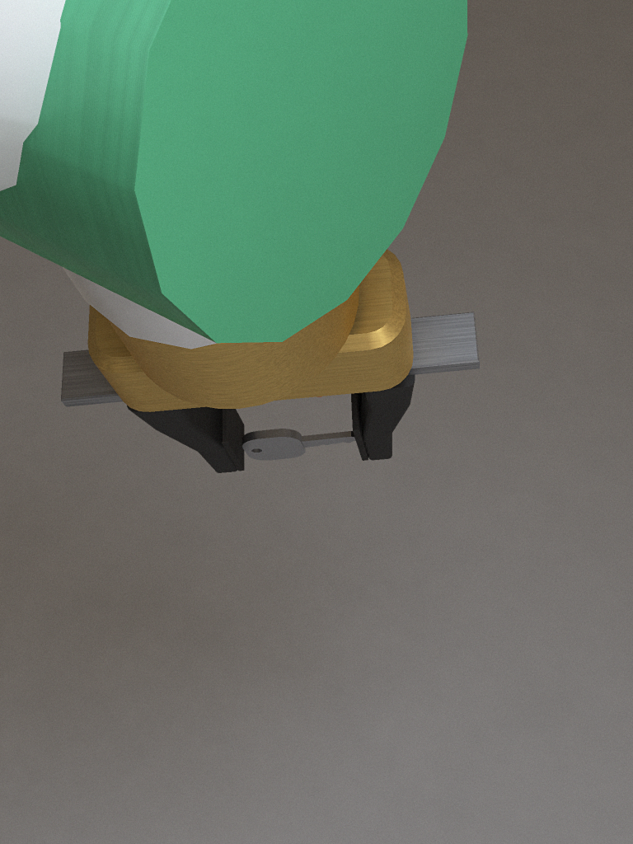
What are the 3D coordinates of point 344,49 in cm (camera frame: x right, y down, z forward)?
(0.5, -6.7, 21.3)

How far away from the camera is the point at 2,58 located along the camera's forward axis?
0.595 feet

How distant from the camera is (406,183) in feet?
0.821

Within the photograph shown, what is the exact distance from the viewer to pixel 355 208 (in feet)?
0.781

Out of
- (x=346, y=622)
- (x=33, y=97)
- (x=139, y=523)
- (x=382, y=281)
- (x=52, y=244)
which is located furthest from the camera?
(x=139, y=523)

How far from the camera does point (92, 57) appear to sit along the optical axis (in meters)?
0.182

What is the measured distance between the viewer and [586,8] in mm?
2054

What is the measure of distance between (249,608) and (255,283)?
0.680 meters

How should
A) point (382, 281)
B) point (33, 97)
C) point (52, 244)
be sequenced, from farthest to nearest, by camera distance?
point (382, 281), point (52, 244), point (33, 97)

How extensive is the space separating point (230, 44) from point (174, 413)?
0.686ft

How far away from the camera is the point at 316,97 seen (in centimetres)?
21.3

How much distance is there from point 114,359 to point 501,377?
0.827m

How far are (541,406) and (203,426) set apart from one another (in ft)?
2.408

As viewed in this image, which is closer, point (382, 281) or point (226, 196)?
point (226, 196)

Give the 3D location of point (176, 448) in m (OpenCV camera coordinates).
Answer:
(-0.121, 0.023, 1.028)

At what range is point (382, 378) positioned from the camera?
0.355 metres

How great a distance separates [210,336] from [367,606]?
2.263ft

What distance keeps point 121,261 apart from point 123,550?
742mm

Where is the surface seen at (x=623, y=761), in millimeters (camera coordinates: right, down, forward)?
(203, 224, 783)

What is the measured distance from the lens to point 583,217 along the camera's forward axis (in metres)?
1.415

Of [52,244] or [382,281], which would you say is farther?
[382,281]

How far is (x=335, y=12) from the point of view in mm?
207
